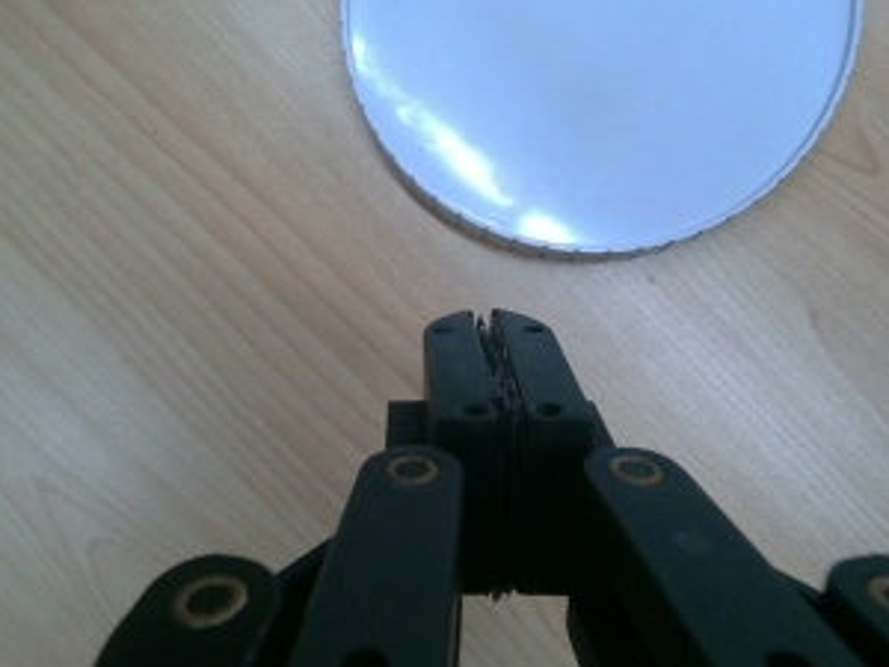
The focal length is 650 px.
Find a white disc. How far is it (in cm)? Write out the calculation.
Location: (603, 93)
Opposite edges: (365, 114), (831, 114)
Size in pixels = 831 - 365 = 466 px
Real size ≈ 15.0 cm
Distance from the camera = focal length × real size / size in pixels = 650 × 15.0 / 466 = 20.9 cm
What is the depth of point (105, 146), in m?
0.237
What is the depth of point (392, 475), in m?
0.073
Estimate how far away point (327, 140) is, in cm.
23.0
